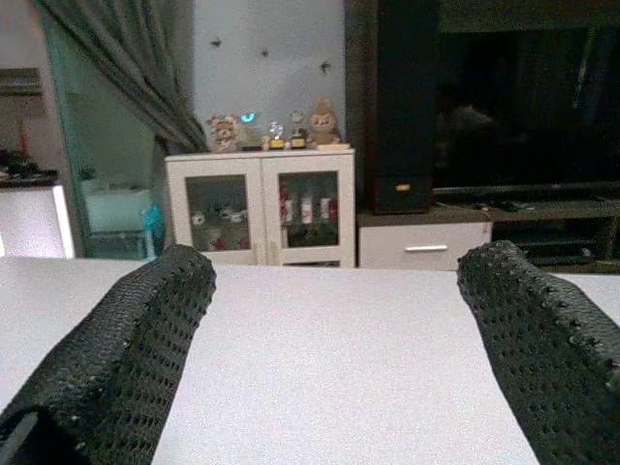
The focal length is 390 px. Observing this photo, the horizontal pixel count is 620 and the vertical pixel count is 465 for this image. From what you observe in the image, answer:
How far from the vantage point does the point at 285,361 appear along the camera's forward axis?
391 mm

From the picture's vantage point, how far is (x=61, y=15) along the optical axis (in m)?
1.30

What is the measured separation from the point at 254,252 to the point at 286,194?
0.22m

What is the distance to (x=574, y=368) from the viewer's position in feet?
0.21

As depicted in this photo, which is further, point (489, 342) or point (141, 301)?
point (489, 342)

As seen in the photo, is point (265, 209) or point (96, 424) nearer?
point (96, 424)

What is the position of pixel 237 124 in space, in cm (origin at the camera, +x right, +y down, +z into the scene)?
(-25.5, -36.6, 140.2)

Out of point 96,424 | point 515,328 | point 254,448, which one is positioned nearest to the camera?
point 96,424

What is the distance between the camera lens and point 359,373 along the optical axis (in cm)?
36.8

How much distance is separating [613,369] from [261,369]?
13.99 inches

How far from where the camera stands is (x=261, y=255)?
130.0cm

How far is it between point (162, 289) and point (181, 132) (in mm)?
1469

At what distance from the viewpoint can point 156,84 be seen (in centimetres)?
137.8

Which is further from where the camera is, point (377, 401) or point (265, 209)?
point (265, 209)

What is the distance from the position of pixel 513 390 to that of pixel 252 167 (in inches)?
47.27

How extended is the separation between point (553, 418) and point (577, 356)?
0.01m

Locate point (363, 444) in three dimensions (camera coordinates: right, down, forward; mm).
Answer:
(40, 160, 287)

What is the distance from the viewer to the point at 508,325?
8.3 cm

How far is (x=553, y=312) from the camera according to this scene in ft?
0.23

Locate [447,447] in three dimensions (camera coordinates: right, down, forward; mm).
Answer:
(99, 158, 280)

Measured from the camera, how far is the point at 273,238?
129.1 centimetres

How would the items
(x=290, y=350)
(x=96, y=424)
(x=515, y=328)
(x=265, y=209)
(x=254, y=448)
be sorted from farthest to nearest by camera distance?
(x=265, y=209)
(x=290, y=350)
(x=254, y=448)
(x=515, y=328)
(x=96, y=424)
